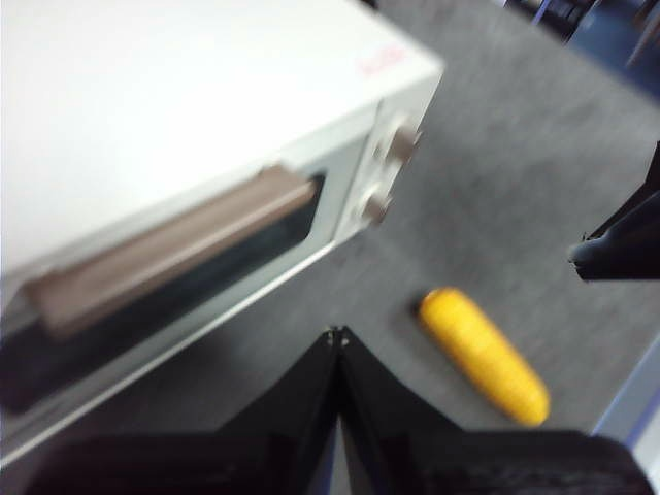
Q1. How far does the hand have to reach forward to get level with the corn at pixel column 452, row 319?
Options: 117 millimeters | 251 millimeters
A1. 251 millimeters

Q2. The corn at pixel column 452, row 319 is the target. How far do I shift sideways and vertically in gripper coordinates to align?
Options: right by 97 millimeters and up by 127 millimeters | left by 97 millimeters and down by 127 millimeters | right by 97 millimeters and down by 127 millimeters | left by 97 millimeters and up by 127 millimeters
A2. right by 97 millimeters and down by 127 millimeters

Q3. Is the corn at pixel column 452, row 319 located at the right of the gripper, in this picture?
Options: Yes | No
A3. Yes

